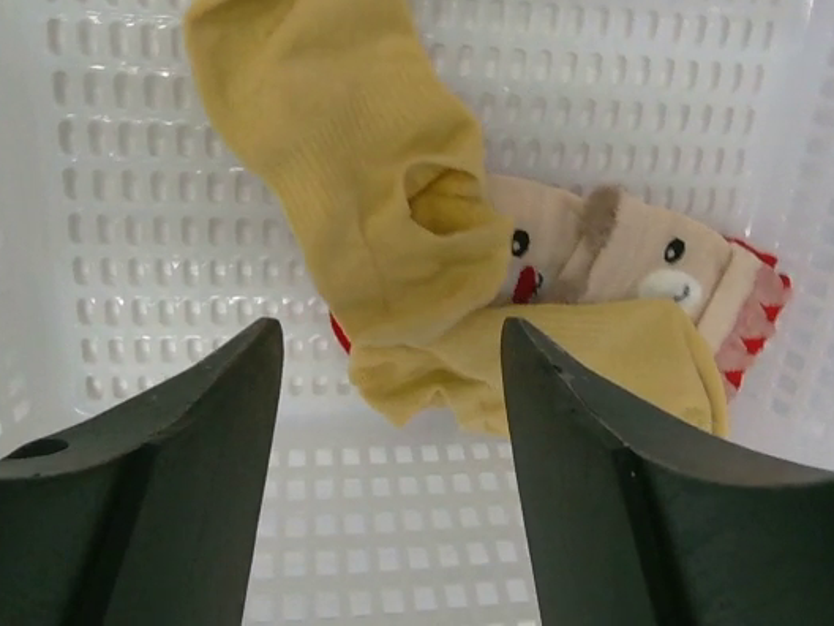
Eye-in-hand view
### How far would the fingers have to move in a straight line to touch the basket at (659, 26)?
0.157 m

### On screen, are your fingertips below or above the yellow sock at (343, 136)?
below

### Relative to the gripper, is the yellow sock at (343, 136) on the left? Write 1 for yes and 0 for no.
1

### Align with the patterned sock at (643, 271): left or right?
right

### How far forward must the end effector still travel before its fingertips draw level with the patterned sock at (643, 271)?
0.057 m

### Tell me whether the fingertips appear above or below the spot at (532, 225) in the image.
below

